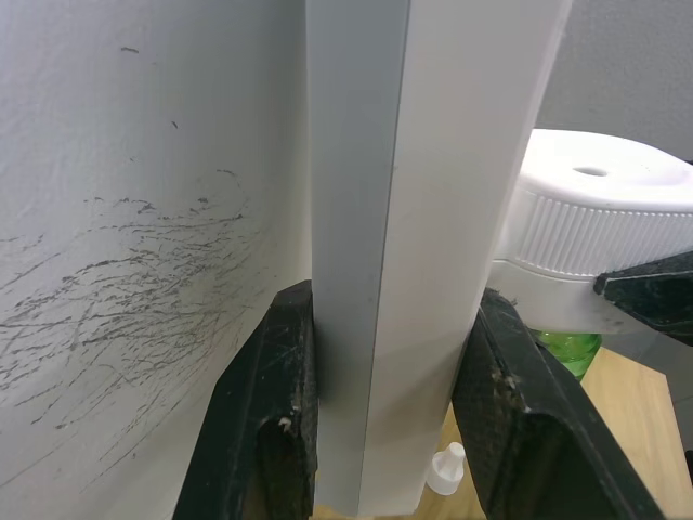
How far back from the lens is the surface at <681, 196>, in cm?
I'd say 9.6 cm.
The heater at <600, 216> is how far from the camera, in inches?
Roughly 3.6 in.
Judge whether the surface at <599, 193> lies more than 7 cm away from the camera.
yes
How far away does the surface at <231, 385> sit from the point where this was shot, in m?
I'd estimate 0.064 m.
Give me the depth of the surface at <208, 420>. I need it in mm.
61 mm from the camera.
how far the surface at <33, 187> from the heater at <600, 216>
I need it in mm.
I get 108 mm.
